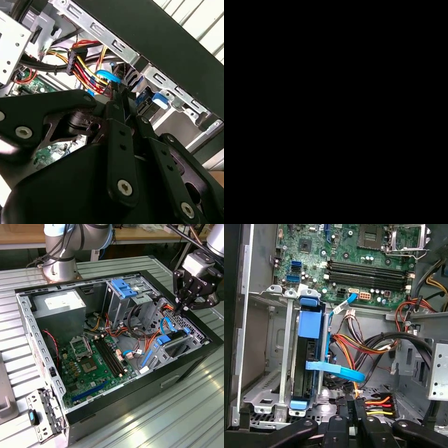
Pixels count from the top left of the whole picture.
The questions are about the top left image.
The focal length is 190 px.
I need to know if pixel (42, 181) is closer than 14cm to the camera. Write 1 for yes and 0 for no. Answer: 1
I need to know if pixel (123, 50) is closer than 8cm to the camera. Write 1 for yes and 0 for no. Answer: 0
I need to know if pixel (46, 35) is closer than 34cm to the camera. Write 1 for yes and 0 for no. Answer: 1
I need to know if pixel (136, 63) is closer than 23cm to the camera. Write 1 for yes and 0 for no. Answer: 1
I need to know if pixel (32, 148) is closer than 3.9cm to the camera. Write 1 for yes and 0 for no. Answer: 0
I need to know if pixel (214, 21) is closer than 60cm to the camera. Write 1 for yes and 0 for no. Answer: 1
